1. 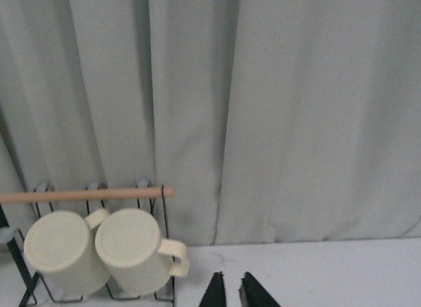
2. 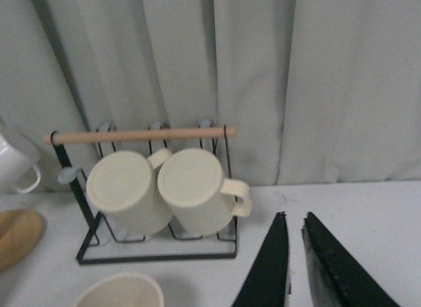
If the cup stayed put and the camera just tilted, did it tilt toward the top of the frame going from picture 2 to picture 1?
yes
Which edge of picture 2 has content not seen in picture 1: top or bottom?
bottom
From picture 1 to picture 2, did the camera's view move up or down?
down
